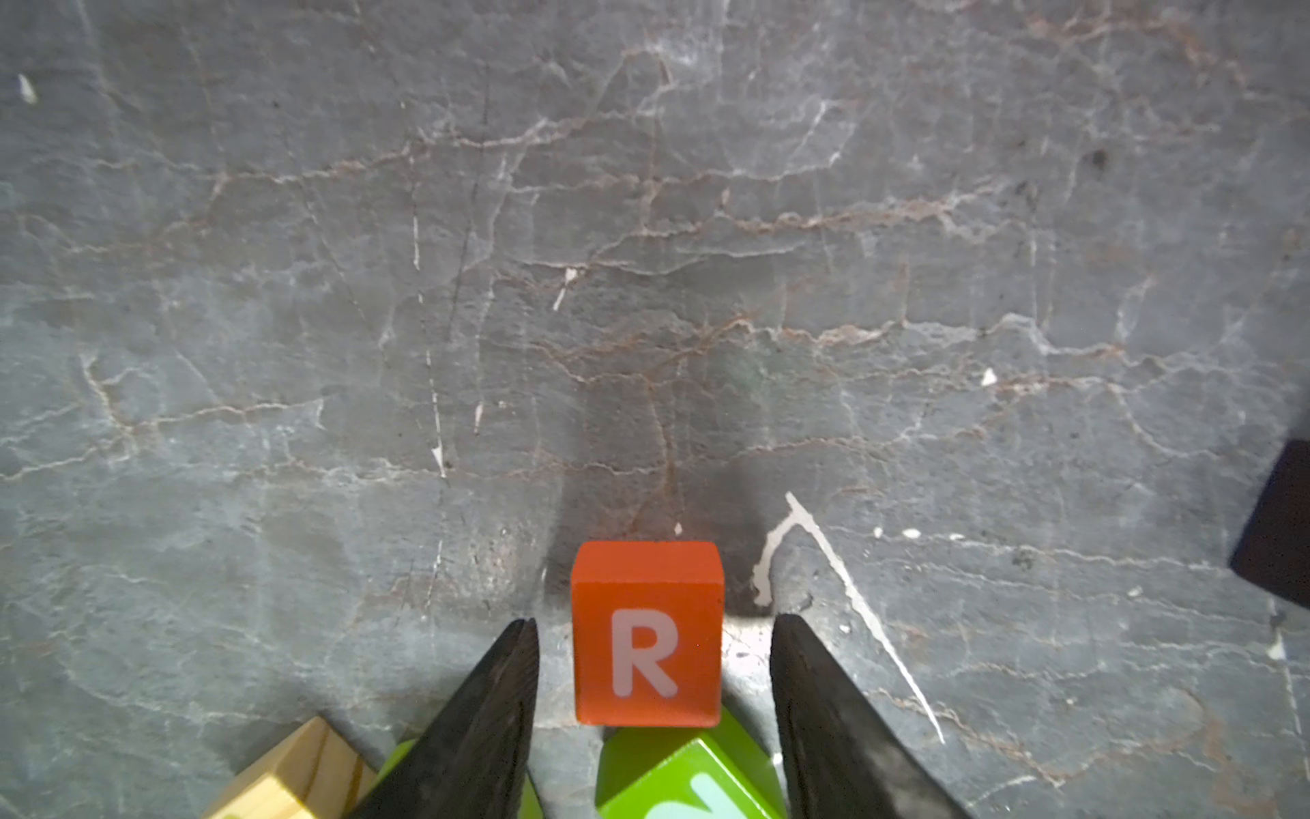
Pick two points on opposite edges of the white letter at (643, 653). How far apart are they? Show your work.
Real size ≈ 1.1 cm
Edge pixels: (612, 653), (671, 653)
Apparent size = 671 - 612 = 59 px
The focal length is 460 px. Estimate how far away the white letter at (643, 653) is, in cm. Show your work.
Depth = focal length · real size / apparent size = 460 · 1.1 / 59 = 8.6 cm
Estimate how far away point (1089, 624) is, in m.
0.103
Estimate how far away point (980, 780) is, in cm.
10.9
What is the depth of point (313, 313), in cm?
9.4
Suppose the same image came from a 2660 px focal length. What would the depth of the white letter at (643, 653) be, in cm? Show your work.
Depth = focal length · real size / apparent size = 2660 · 1.1 / 59 = 49.6 cm
